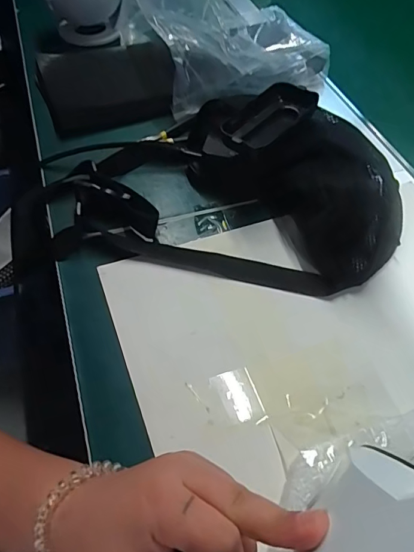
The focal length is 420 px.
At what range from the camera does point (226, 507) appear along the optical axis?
188 mm

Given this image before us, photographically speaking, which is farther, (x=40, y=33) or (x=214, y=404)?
(x=40, y=33)

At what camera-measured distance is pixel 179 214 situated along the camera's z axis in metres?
0.420

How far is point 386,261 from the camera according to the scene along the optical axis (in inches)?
15.05

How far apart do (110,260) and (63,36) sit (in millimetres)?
457

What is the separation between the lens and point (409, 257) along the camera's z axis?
0.398 meters

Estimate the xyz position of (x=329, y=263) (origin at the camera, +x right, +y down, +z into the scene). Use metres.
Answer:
(0.111, -0.011, 0.381)

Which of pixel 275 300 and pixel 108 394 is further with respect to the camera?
pixel 275 300

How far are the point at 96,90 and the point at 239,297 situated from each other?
431 millimetres

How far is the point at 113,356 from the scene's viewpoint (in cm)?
32.8

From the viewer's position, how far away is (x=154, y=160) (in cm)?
46.2

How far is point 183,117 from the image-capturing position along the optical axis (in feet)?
1.681

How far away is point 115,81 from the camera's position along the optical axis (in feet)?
2.025

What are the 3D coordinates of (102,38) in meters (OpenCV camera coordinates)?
(-0.157, -0.356, 0.631)

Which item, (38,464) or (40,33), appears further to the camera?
(40,33)

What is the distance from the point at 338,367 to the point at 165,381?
0.135m

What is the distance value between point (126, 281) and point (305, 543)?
0.825 feet

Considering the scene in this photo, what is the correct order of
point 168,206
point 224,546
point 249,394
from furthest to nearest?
point 168,206, point 249,394, point 224,546

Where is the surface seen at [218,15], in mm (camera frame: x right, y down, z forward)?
(15, -353, 571)

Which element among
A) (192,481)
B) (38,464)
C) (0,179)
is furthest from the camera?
(0,179)

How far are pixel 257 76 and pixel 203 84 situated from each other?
0.238ft

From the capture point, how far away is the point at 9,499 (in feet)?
0.919

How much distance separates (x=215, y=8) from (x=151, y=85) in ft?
0.476
